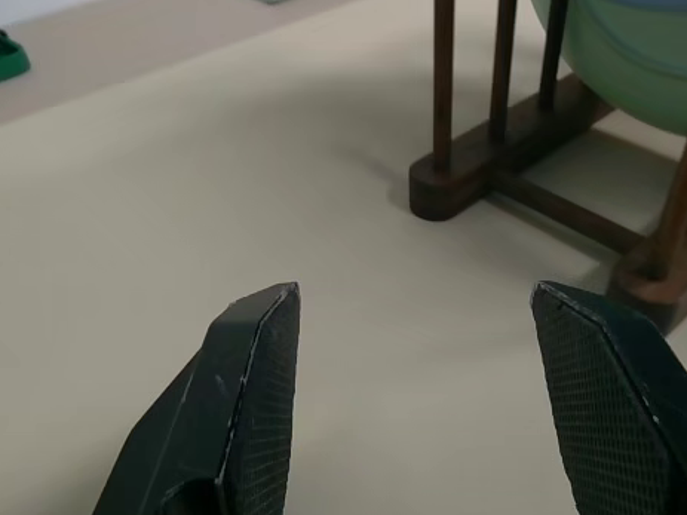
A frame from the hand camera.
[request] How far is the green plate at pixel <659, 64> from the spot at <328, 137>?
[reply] About 14.6 centimetres apart.
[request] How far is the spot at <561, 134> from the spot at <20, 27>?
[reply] About 42.8 centimetres apart.
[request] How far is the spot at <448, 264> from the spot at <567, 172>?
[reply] About 8.4 centimetres apart.
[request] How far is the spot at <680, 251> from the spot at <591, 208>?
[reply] About 5.3 centimetres apart.
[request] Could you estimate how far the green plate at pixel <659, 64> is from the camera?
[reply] 22.1 centimetres or so.
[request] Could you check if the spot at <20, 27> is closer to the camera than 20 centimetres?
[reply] No
